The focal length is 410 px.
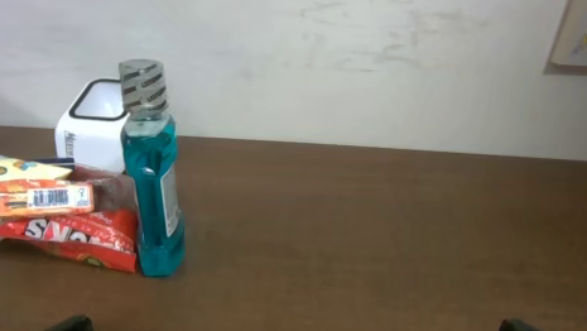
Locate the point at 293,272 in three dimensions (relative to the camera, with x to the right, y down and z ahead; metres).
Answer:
(0.000, 0.097, 0.368)

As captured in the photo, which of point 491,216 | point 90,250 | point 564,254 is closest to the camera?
point 90,250

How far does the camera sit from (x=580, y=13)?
1.780ft

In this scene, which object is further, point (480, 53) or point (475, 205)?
point (480, 53)

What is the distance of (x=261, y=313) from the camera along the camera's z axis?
32.2cm

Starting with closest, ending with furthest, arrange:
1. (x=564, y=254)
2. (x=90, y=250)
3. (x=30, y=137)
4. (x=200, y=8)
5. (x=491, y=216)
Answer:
(x=90, y=250), (x=564, y=254), (x=491, y=216), (x=200, y=8), (x=30, y=137)

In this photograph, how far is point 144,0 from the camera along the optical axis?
0.558m

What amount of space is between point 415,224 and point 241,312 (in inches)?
8.90

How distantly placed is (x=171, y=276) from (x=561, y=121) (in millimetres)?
595

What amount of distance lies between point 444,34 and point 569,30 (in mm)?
164

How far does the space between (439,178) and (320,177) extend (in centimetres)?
16.5

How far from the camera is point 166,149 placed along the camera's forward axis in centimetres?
30.8

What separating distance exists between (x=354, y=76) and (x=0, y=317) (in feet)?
1.607

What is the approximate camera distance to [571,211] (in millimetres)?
495

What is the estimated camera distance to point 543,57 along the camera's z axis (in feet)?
1.886

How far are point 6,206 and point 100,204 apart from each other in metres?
0.071

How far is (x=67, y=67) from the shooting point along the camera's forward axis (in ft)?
1.974

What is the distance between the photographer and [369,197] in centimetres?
49.9

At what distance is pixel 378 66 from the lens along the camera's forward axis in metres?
0.587

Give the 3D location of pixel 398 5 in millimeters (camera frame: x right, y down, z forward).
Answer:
(138, -210, 551)

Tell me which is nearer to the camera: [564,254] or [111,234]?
[111,234]

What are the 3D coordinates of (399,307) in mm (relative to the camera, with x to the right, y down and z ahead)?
(89, 119, 335)

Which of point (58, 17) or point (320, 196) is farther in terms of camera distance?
point (58, 17)
